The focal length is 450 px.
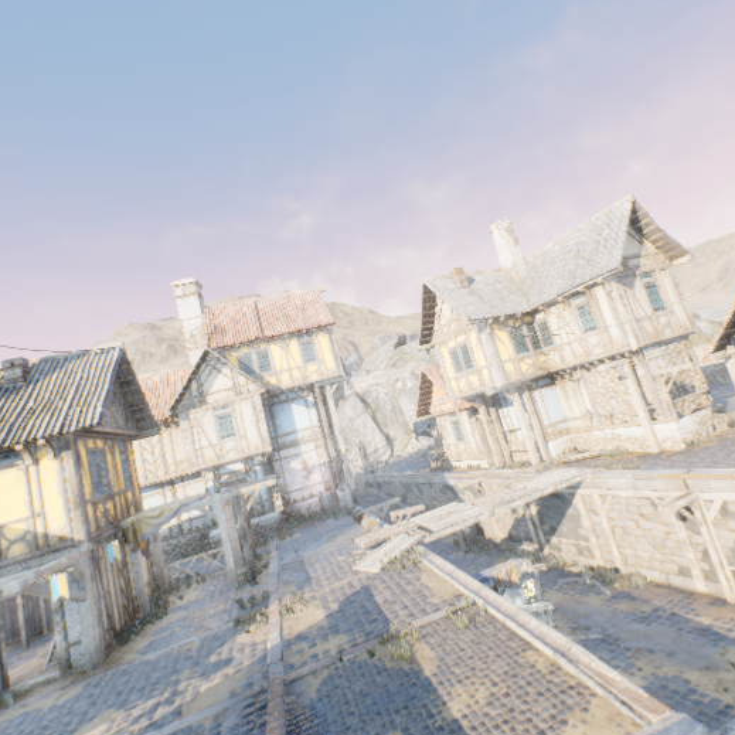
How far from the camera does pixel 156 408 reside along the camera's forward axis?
24972mm

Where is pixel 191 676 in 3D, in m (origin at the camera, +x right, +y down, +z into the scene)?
(-3.58, 6.29, 9.93)

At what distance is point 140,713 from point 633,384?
1782 centimetres

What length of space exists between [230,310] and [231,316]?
0.58 metres

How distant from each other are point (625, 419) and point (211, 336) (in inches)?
812

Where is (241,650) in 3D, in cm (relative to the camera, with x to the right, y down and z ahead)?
(-272, 612, 1046)

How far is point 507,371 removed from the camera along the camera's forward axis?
20125 millimetres

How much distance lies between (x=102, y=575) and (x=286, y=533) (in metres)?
10.3

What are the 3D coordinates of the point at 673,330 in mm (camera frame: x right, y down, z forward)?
(12475, -1525, 17920)

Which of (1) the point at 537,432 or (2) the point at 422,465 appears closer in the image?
(1) the point at 537,432

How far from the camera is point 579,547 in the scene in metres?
17.5

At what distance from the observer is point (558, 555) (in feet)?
60.8

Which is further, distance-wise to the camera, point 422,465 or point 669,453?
point 422,465

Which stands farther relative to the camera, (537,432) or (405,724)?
(537,432)

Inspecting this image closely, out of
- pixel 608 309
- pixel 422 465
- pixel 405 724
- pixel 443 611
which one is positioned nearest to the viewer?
pixel 405 724

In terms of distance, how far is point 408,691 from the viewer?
718cm

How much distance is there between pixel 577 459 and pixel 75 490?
60.0ft

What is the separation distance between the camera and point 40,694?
11.4 m

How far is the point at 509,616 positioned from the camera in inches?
328

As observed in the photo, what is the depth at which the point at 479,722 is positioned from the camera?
6.06 metres

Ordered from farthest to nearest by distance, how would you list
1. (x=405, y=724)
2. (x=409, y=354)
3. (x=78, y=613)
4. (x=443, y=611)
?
1. (x=409, y=354)
2. (x=78, y=613)
3. (x=443, y=611)
4. (x=405, y=724)

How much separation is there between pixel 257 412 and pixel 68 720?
1518 centimetres

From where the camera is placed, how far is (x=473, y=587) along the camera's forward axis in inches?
396
